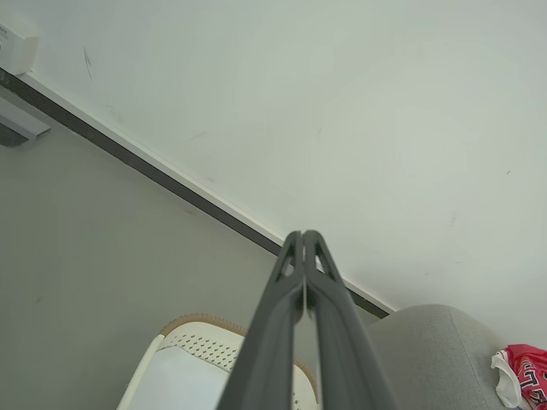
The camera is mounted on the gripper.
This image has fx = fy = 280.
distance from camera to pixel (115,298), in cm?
51.6 cm
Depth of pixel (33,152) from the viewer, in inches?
23.5 in
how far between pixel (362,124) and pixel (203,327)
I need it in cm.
50.4 cm
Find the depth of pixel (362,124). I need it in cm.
59.8 cm
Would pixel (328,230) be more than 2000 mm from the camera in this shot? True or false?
False
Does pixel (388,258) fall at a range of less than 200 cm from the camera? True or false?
True
